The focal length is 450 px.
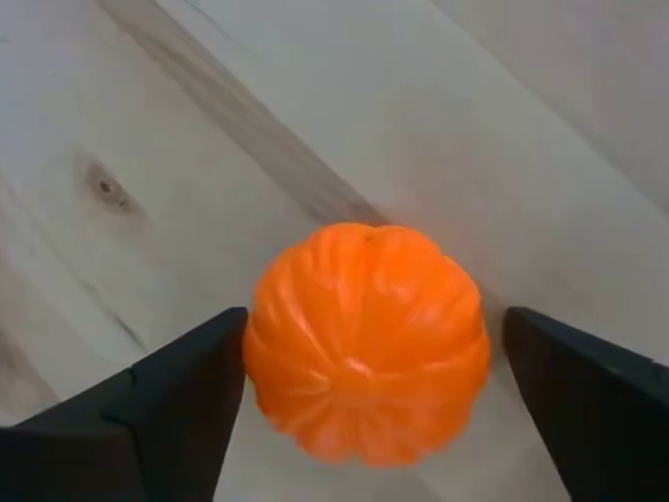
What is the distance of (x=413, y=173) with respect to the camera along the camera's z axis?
109 mm

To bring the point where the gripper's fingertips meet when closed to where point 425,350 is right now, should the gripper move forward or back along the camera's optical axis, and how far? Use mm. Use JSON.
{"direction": "back", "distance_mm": 23}

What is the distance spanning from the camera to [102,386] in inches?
2.68

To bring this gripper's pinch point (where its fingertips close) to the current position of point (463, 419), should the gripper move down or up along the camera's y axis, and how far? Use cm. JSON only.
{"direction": "down", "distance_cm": 1.7}

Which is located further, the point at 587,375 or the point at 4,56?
the point at 4,56

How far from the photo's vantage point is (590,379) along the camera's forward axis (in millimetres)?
76

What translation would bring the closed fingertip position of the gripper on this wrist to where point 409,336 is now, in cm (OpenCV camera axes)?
(0.0, -0.2, -2.3)

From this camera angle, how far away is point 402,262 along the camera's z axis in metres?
0.091

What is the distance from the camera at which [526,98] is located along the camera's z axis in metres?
0.101

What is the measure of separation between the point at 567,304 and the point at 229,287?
8.6cm

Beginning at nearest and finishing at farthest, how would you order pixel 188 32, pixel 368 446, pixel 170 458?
pixel 170 458 → pixel 368 446 → pixel 188 32

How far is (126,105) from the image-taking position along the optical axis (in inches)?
4.88

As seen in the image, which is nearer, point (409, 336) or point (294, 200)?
point (409, 336)

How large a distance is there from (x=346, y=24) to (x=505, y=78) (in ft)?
0.130

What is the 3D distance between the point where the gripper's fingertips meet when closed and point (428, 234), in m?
0.024

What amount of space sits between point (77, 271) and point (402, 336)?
10.2 centimetres

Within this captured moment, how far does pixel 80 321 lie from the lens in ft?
0.453

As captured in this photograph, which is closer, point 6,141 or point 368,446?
point 368,446

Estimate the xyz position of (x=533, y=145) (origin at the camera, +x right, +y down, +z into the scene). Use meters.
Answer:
(0.046, -0.024, 0.102)

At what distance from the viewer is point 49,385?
0.473 feet

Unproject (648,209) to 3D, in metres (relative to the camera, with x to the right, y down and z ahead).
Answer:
(0.070, -0.009, 0.099)

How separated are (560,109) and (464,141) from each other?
2.2 centimetres

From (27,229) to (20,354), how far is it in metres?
0.041

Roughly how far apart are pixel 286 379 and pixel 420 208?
0.051 metres

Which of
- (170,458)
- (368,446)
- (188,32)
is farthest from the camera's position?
(188,32)

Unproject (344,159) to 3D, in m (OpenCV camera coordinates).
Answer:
(0.003, -0.023, 0.113)

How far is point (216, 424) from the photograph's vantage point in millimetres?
84
